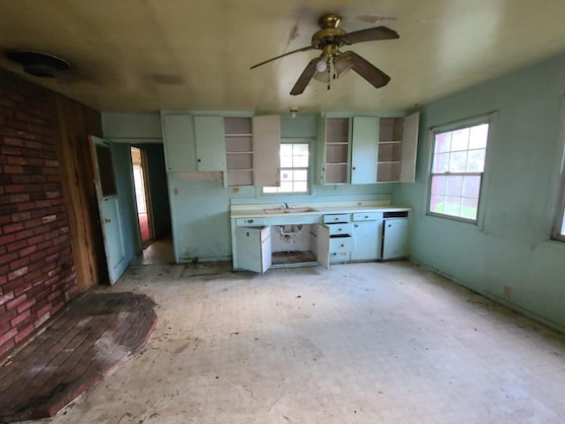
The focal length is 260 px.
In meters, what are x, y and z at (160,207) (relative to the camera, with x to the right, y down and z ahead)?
(-3.00, -0.10, 6.29)

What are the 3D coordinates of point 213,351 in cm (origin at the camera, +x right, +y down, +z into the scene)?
(-58, 117, 212)

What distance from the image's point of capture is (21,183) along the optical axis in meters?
2.27

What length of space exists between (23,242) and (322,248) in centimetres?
335

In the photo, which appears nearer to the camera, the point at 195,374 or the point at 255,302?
the point at 195,374

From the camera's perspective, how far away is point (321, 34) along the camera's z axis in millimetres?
1647

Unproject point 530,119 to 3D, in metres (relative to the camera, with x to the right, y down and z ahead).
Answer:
(2.36, -0.88, 2.60)

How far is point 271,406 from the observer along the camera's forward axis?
5.25ft

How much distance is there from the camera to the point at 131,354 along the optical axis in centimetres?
205

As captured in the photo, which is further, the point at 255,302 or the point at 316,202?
the point at 316,202

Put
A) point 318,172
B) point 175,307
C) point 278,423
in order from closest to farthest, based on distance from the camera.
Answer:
1. point 278,423
2. point 175,307
3. point 318,172

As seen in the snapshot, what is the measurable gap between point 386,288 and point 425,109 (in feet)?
8.82

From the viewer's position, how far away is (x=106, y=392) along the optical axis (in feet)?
5.52

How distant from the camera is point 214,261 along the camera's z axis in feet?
14.3

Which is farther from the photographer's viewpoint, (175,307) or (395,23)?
(175,307)

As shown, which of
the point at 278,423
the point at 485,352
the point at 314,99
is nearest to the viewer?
the point at 278,423

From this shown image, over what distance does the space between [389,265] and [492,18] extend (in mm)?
3180

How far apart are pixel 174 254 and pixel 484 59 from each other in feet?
15.0

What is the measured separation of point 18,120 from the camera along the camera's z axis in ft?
7.54

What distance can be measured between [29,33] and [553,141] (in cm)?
420

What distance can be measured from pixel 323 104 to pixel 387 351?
314 cm

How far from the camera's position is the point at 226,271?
391 centimetres

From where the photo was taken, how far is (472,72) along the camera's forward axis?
2.72 m
